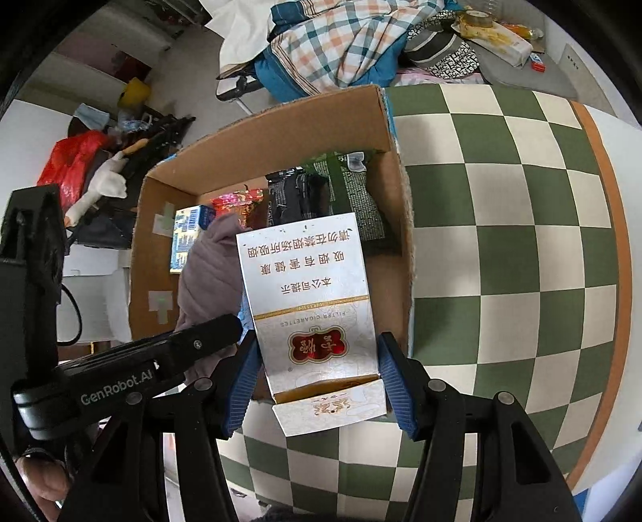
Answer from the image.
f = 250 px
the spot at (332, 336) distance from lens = 4.5in
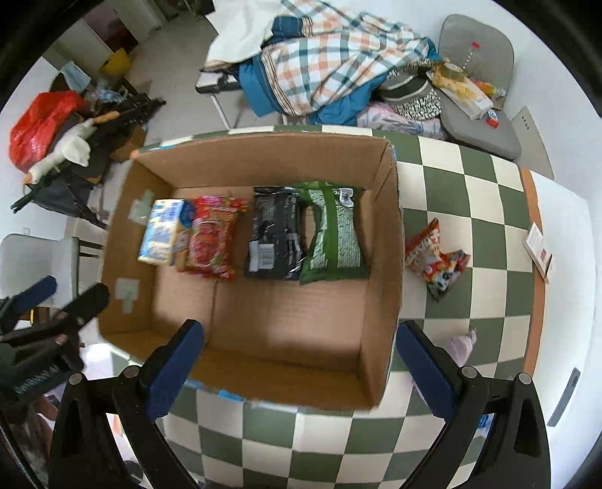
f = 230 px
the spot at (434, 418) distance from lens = 9.3in
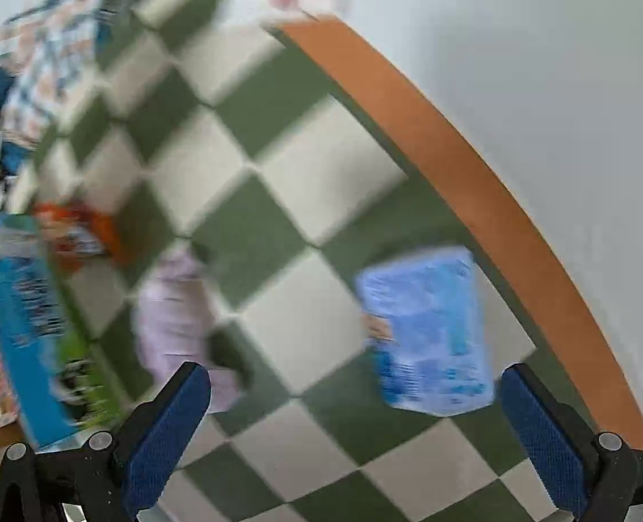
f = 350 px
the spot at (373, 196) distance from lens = 8.4in
